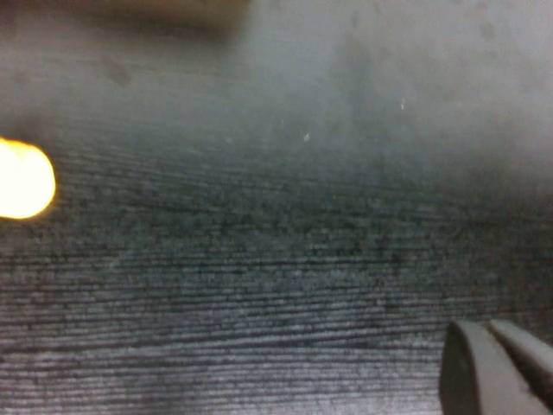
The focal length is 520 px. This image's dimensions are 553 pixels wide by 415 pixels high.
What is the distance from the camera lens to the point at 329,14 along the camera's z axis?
0.431m

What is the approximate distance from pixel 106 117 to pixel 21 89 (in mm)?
56

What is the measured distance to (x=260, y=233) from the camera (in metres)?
0.395

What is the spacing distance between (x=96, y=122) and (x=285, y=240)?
16.0 centimetres

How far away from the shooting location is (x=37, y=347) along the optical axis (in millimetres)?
342

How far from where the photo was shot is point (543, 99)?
491mm

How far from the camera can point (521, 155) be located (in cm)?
47.8

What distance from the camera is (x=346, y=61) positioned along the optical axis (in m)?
0.431

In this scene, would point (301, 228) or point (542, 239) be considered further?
point (542, 239)

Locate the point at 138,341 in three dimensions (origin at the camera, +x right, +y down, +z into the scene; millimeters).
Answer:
(-94, 84, 362)

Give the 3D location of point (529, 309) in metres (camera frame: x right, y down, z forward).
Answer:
(0.224, 0.079, 0.466)

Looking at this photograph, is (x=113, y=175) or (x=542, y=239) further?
(x=542, y=239)

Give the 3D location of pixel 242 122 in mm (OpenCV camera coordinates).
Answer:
(-25, -74, 399)

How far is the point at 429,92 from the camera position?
453mm

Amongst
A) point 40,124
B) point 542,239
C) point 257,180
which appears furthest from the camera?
point 542,239

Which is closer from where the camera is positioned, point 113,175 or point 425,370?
point 113,175

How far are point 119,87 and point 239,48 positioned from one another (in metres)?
0.096

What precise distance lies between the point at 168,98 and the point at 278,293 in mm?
165

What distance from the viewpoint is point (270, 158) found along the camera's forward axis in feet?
1.321

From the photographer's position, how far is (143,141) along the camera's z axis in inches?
14.73

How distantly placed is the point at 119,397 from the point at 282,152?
0.210m

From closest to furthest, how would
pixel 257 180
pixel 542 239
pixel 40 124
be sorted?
pixel 40 124, pixel 257 180, pixel 542 239

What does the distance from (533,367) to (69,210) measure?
0.321 m
